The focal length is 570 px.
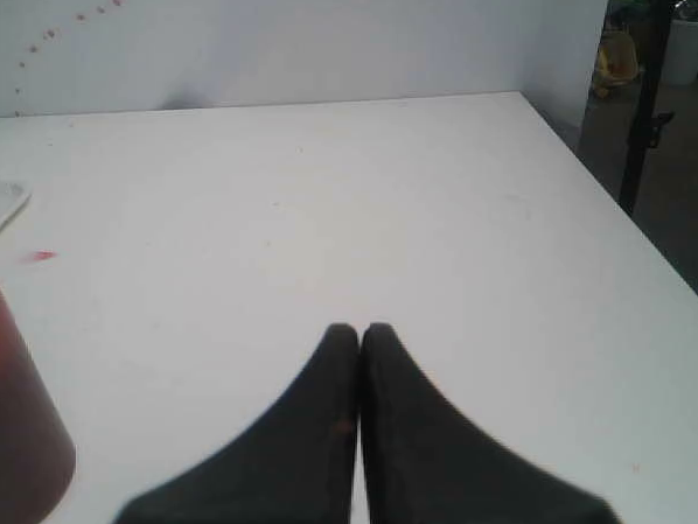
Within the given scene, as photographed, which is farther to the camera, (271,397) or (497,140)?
(497,140)

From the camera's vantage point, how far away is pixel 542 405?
1.093 ft

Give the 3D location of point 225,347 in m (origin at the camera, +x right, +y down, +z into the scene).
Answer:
(-0.079, 0.055, 0.374)

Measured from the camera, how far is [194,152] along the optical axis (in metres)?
0.602

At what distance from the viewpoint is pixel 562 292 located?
16.21 inches

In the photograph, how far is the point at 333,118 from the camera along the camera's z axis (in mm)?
667

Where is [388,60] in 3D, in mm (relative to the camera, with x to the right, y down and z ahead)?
(47, -241, 679)

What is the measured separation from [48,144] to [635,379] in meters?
0.601

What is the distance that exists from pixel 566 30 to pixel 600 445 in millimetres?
521

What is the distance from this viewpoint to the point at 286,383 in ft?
1.147

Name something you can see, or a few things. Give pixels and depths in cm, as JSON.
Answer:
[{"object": "bottle", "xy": [7, 411], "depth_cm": 25.2}]

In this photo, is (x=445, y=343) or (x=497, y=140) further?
(x=497, y=140)

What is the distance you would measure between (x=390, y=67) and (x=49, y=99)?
0.406m

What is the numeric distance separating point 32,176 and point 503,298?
46.2 centimetres

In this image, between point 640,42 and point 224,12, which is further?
point 640,42

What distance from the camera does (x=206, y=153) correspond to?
60.1 centimetres

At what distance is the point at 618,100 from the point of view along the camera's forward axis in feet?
9.377

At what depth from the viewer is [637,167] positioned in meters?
0.804
